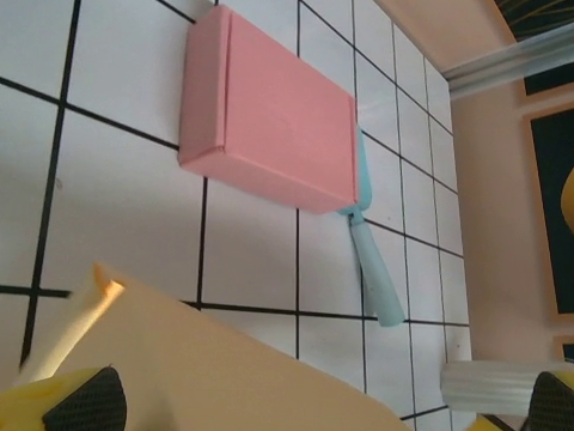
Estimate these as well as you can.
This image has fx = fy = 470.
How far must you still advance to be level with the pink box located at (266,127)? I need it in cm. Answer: about 24.6cm
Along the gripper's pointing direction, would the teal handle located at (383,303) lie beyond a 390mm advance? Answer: no
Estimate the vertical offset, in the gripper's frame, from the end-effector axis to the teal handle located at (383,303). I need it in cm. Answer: 20.0cm down
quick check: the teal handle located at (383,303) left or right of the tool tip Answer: right
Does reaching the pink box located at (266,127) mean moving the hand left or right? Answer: left
